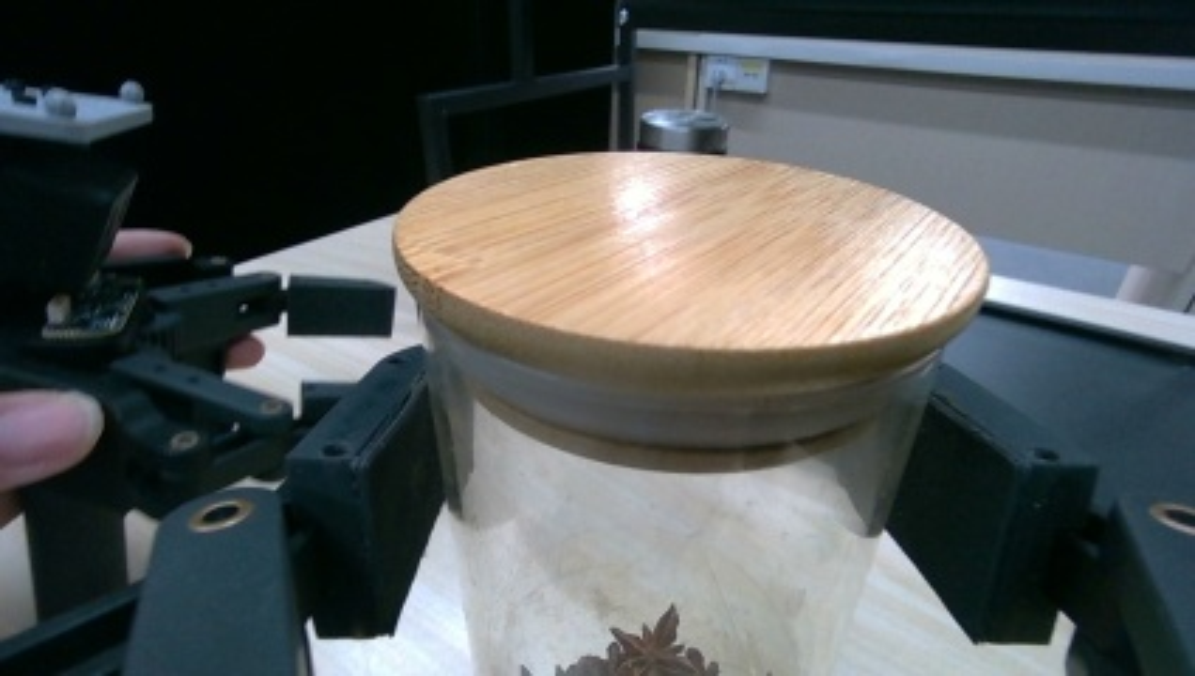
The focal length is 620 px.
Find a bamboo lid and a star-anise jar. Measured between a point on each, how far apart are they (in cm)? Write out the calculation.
Bamboo lid: pixel (666, 274), depth ≈ 6.0 cm
Star-anise jar: pixel (694, 311), depth ≈ 5.4 cm
Gap in the image plane ≈ 0.4 cm
Depth gap = 6.0 - 5.4 = 0.6 cm
Distance = √(gap in the image plane² + depth gap²) = √(0.4² + 0.6²) = 0.7 cm
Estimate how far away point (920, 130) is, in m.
1.469
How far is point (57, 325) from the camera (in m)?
0.155
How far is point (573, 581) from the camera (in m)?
0.063
